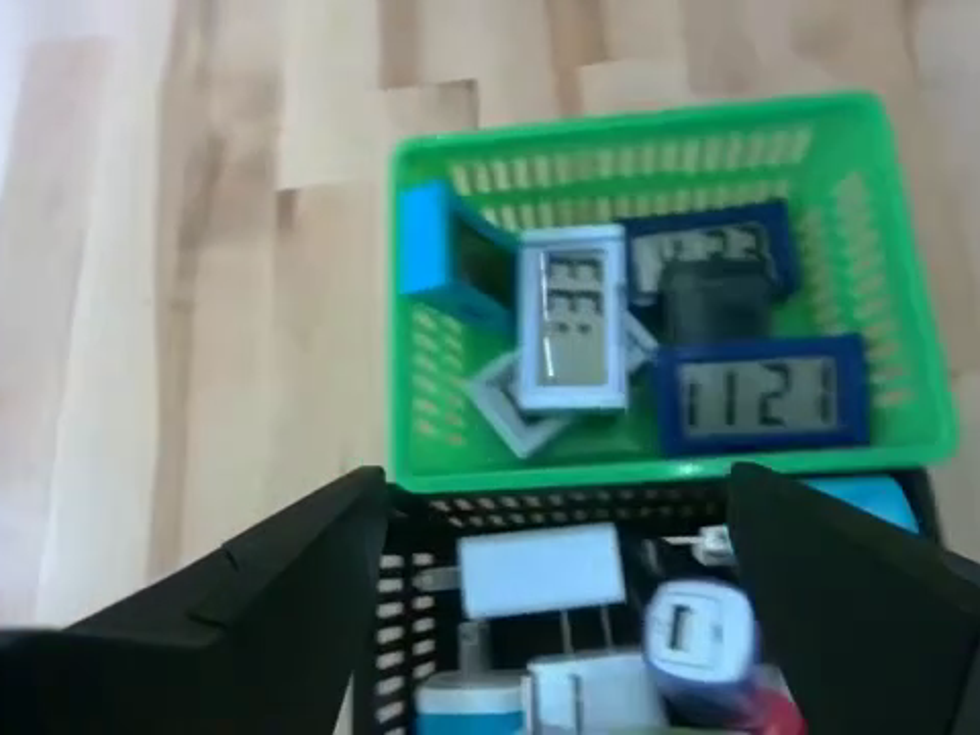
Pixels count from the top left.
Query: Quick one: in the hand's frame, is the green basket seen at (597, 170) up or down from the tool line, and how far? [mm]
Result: 44 up
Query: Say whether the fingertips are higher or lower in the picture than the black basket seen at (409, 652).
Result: higher
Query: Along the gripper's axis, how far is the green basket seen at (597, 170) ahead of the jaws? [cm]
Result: 13.6
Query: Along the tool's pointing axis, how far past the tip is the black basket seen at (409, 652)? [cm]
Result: 6.2
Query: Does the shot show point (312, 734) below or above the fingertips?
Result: below
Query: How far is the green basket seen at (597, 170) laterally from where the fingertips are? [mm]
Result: 22 to the right
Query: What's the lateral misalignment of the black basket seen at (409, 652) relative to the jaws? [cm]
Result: 3.8 to the left
